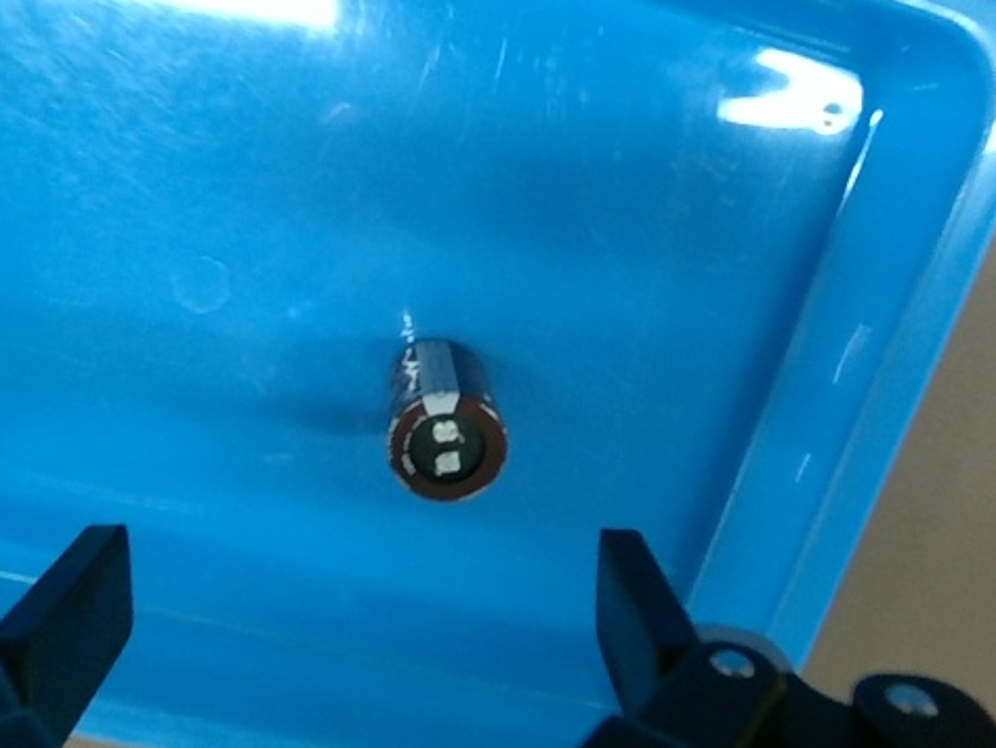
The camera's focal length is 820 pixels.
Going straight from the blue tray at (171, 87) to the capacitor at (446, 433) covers 11.8 centimetres.
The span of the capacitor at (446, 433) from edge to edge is 2.6 centimetres.
